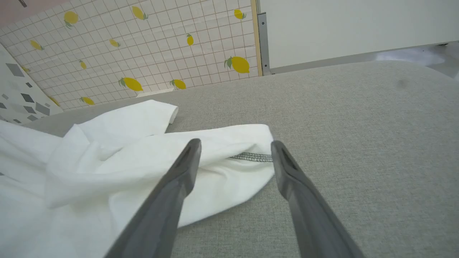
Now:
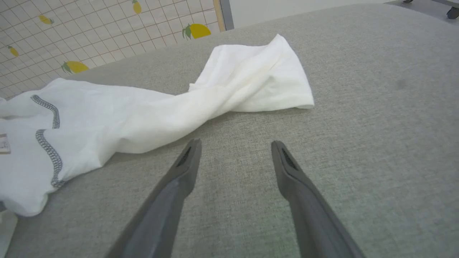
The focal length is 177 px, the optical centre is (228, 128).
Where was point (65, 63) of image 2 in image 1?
[122, 79]
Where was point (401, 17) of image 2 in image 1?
[424, 81]
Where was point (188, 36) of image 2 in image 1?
[229, 66]
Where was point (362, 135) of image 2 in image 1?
[380, 180]
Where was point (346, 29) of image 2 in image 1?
[375, 90]
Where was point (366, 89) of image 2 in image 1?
[386, 146]
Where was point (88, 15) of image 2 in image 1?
[149, 43]
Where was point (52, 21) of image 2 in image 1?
[119, 45]
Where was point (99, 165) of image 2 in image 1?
hidden
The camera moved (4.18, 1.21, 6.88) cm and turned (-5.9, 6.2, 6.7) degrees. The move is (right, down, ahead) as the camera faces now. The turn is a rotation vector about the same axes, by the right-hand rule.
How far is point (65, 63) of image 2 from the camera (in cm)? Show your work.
Same point in image 1: (122, 79)
Lens distortion: too large to triangulate
Depth by eye ≈ 76.6 cm
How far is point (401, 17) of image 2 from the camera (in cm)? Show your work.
Same point in image 1: (424, 81)
Lens distortion: too large to triangulate
Depth by eye ≈ 23.7 cm
